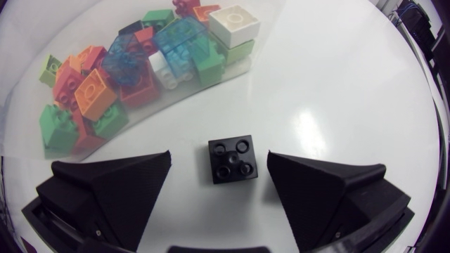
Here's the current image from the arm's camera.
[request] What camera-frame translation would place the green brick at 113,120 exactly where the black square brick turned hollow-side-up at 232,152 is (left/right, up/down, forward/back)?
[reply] right by 9.0 centimetres, down by 2.1 centimetres, forward by 0.5 centimetres
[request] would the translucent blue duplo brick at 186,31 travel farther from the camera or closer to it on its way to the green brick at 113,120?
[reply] farther
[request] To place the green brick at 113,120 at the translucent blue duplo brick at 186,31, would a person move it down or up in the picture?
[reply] up
